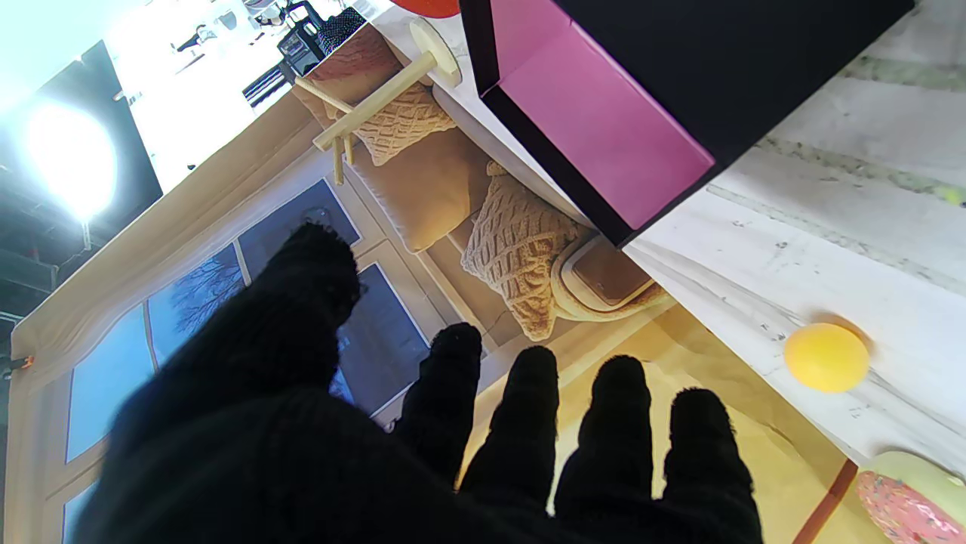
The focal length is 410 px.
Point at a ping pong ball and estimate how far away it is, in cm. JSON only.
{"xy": [826, 353], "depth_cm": 23.6}
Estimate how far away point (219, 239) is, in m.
0.85
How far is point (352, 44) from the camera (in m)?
0.90
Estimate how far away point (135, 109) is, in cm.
315.3
